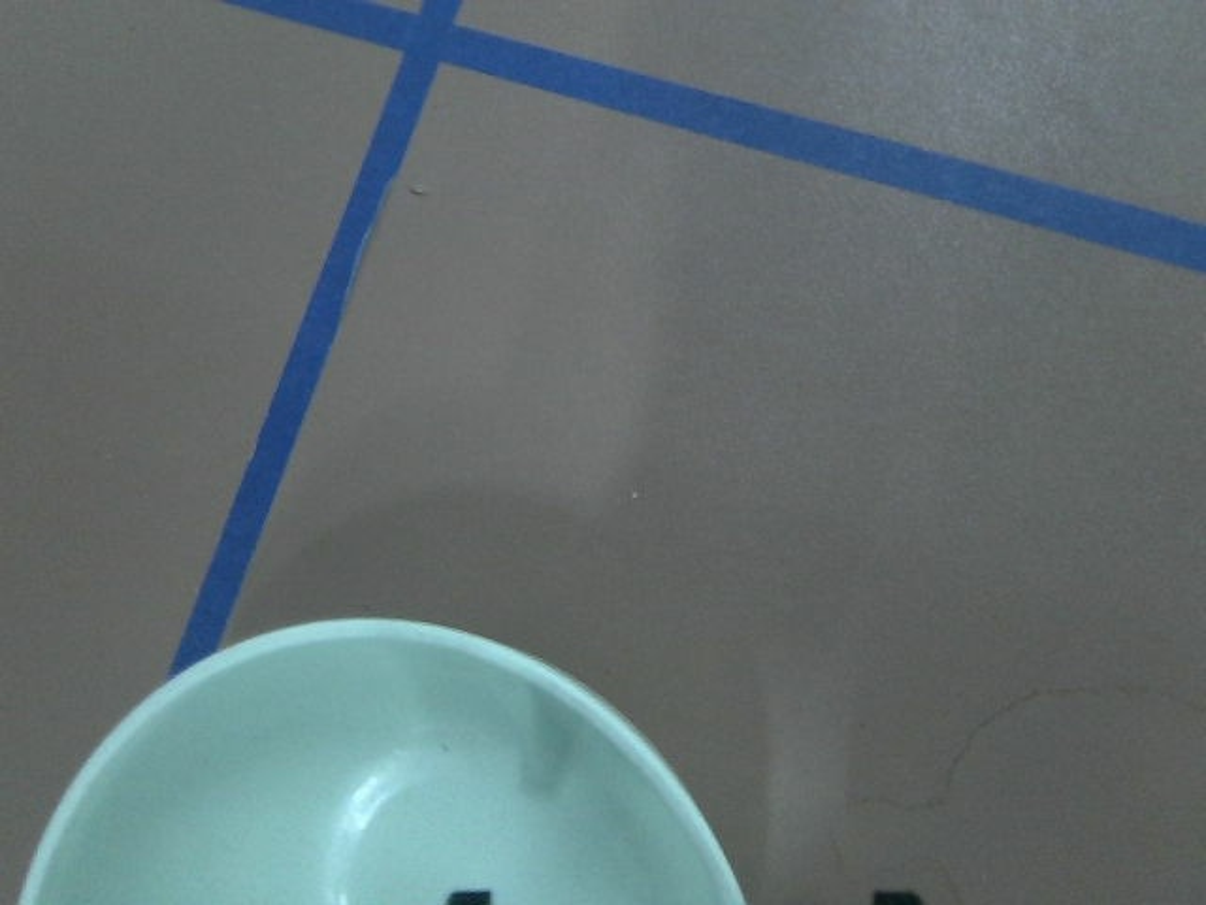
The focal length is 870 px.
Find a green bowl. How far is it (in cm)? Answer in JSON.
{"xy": [358, 762], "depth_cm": 19.2}
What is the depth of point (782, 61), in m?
0.20
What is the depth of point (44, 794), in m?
0.22
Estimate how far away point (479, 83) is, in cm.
21.5
